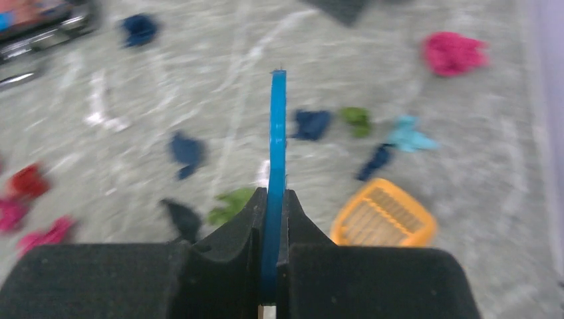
Hey, how wide's the pink scrap near (453,56)? (in millimetres)
=> 72
need distance the pink wad near (12,209) to the pink scrap near (453,56)
(in millimetres)
=> 619
From this vantage point, how far off is the pink scrap near (453,56)? (in millimetres)
=> 363
Tell me the distance between the camera and the pink wad near (12,209). (in millimetres)
=> 391
